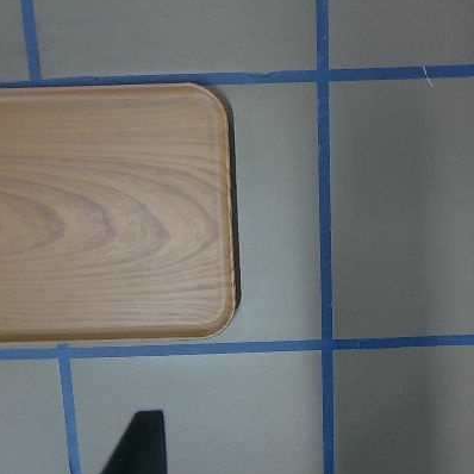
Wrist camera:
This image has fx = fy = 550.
Input: How much do I need to move up or down, in my own frame, to center the gripper on the tray at (57,211)? (Unit: millimetres) Reply in plain English.
Output: In the eye-in-hand camera, the up/down gap between the gripper's aim and the tray at (57,211) is 32 millimetres up.
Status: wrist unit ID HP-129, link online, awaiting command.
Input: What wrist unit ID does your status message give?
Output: The wrist unit ID is HP-129.
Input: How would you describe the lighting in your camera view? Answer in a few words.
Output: Dim and somewhat uneven.
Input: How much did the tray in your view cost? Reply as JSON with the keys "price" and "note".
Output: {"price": null, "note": "The price can't be told from the photo."}
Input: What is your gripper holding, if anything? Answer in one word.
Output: Nothing
